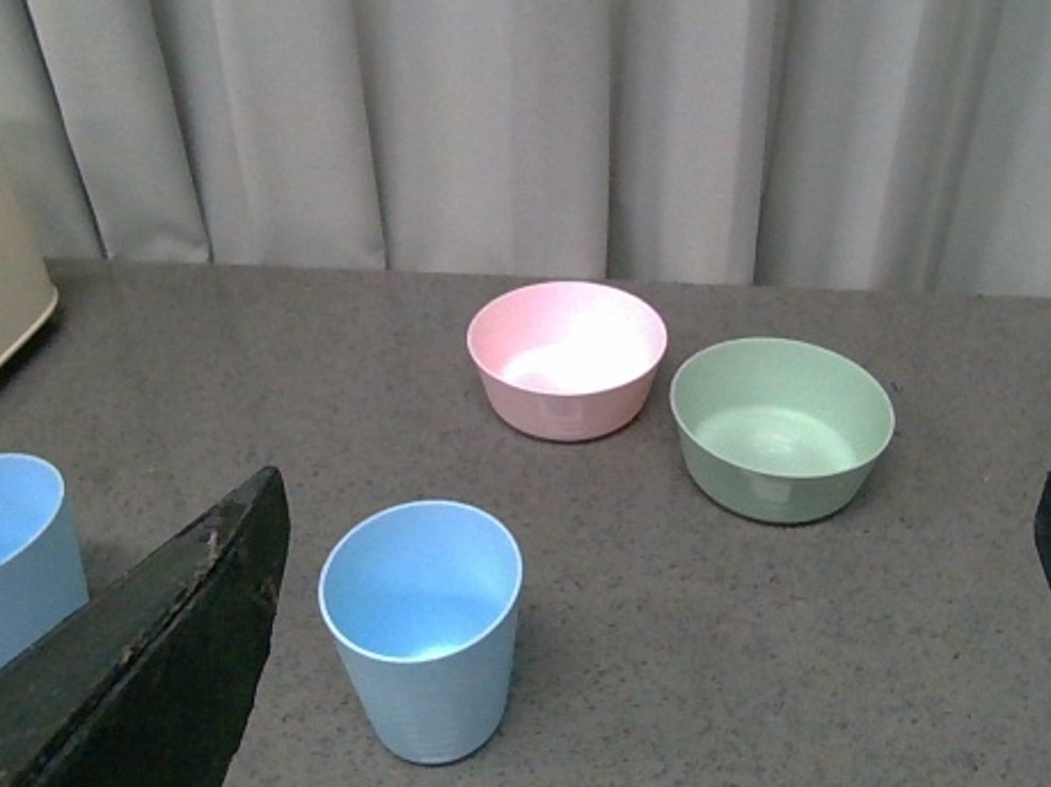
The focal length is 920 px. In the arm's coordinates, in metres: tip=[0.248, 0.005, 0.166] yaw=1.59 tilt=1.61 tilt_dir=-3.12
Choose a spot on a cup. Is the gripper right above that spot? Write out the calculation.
Cup: at (422, 579)
Where the gripper would land: below the image
Offset right in the image: about -0.078 m
Offset up in the image: about 0.209 m
Image right, in the arm's axes = (cos(yaw), sin(yaw)) = (cos(1.59), sin(1.59)) = (-0.019, 1.000)
Image up, in the arm's axes = (-sin(yaw), cos(yaw)) = (-1.000, -0.019)
Move = offset right * image right + offset up * image up = -0.078 * (-0.019, 1.000) + 0.209 * (-1.000, -0.019) = (-0.208, -0.082) m
Goal = tip + move = (0.248, 0.005) + (-0.208, -0.082) = (0.040, -0.077) m
Length of the move = sqrt((-0.208)^2 + (-0.082)^2) = 0.224 m
Lined up (within 0.02 m)? 0.224 >= 0.02, so no
